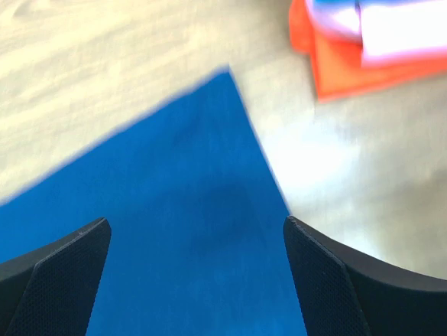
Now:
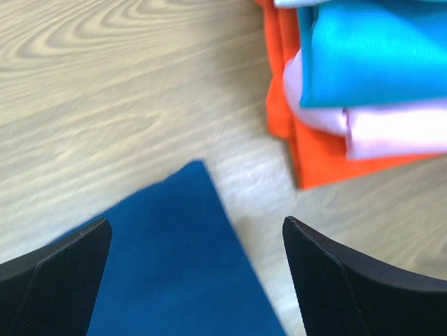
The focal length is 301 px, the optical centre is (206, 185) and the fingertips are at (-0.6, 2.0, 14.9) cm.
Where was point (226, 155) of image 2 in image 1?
[251, 66]
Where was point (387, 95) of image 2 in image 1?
out of view
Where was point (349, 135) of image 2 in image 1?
[362, 38]
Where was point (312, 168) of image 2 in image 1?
[329, 76]
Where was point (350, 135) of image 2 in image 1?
[362, 36]
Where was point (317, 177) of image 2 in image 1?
[334, 86]
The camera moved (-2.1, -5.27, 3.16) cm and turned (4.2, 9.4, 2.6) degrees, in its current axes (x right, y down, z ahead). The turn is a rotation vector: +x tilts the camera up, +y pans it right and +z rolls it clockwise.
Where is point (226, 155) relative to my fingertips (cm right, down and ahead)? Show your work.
Match in image 1: (251, 66)
Lens distortion: small
With the camera's turn undone = (251, 66) rotated by (-4.2, -9.4, -2.6) degrees = (196, 91)
Parallax in y = 91 − 155 = -64 px
Pixels from centre = 91 − 185 = -94 px
Depth = (focal length × move down − pixels from centre × move ahead) / parallax = (301 × (-5.27) − (-94) × 3.16) / (-64) = (-1586.27 − (-297.04)) / (-64) = -1289.23 / (-64) = 20.1 cm
Right of the camera = (x − centre x) × depth / focal length = (226 − 206) × 20.1 / 301 = 1.3 cm
Down from the camera = (y − centre y) × depth / focal length = (155 − 185) × 20.1 / 301 = -2.0 cm
From the fingertips = (right, down, depth) − fingertips = (1.3, -2.0, 20.1) − (-0.6, 2.0, 14.9) = (1.9, -4.0, 5.2) cm
Between the fingers? no
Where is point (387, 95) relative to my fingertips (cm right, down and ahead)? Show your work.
Match in image 1: out of view, so can't triangulate
Depth by eye ≈ 14.1 cm
Right of the camera = (x − centre x) × depth / focal length = (387 − 206) × 14.1 / 301 = 8.5 cm
Down from the camera = (y − centre y) × depth / focal length = (95 − 185) × 14.1 / 301 = -4.2 cm
From the fingertips = (right, down, depth) − fingertips = (8.5, -4.2, 14.1) − (-0.6, 2.0, 14.9) = (9.1, -6.2, -0.8) cm
Between the fingers? no
